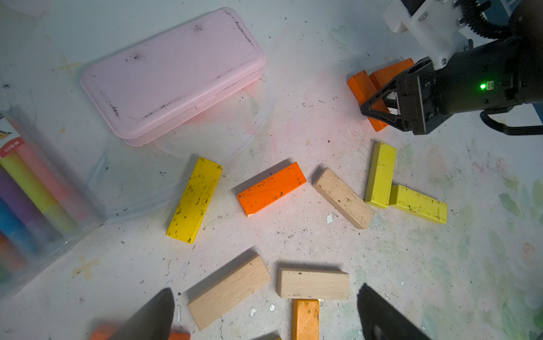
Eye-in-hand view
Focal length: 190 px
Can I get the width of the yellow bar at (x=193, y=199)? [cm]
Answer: about 3.0 centimeters
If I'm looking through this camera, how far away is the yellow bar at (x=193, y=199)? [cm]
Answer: about 21.4 centimeters
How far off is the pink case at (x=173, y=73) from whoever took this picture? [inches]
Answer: about 8.5 inches
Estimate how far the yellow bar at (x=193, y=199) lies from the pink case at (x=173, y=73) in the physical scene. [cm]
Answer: about 13.5 centimeters
